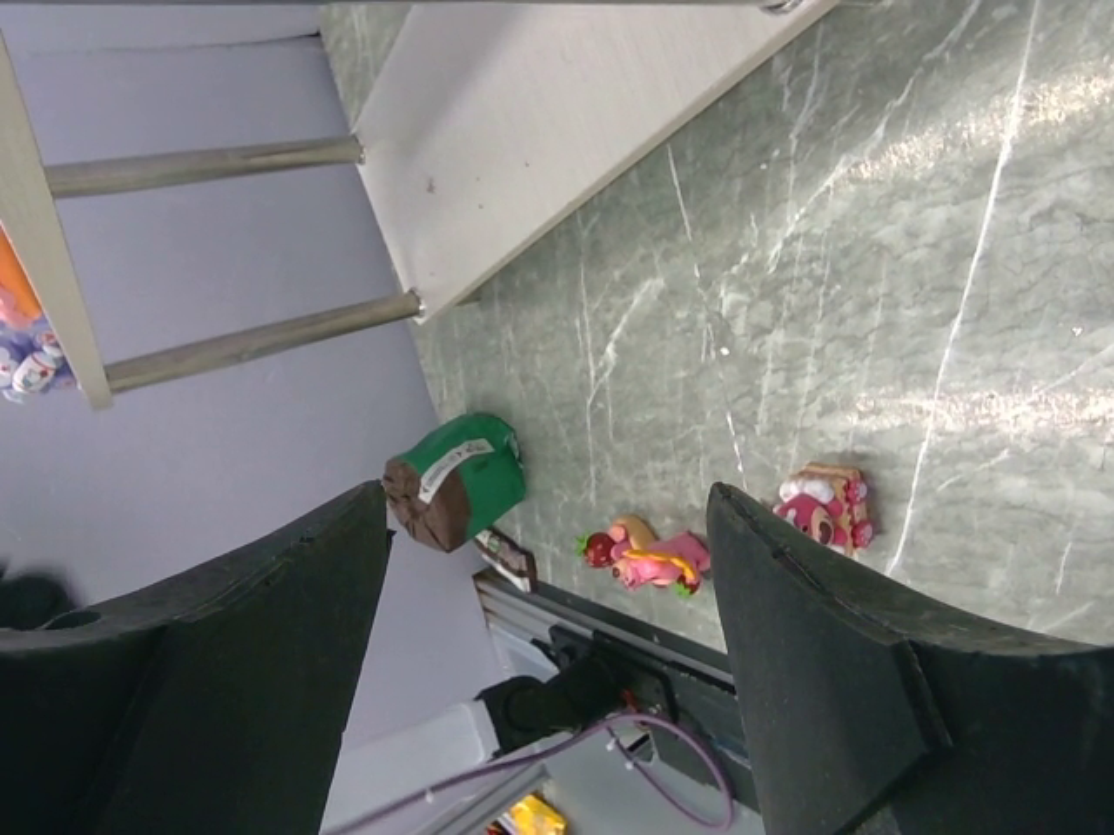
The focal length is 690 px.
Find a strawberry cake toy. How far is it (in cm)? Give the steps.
Pixel: (822, 503)
Edges: (792, 477), (873, 528)
Size in pixels = sqrt((873 - 792)**2 + (528 - 477)**2) = 96 px
True size ~ 5.6 cm
Distance = focal length * true size / size in pixels = 690 * 5.6 / 96 = 40.2 cm
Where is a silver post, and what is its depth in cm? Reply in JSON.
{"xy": [187, 166], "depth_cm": 55.9}
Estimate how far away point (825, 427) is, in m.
0.41
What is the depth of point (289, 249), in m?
0.83
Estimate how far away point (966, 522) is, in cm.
36.1
